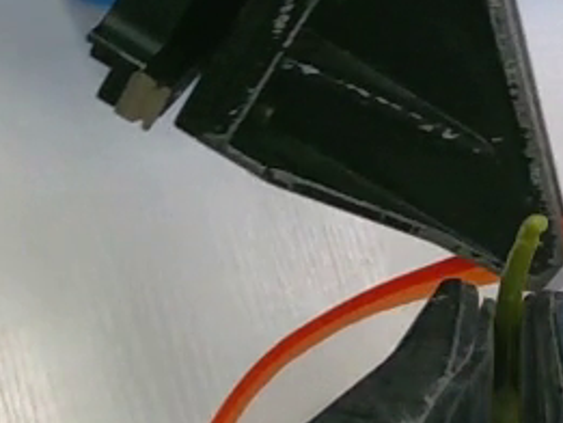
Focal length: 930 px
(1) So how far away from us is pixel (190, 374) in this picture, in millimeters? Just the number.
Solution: 414
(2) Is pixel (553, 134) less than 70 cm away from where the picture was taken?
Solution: yes
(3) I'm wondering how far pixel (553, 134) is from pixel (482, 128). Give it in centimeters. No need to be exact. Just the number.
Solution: 29
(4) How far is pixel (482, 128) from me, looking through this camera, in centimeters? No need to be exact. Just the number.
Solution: 18
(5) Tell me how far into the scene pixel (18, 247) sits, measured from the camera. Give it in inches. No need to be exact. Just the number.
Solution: 17
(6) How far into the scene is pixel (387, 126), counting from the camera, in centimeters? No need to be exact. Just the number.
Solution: 18
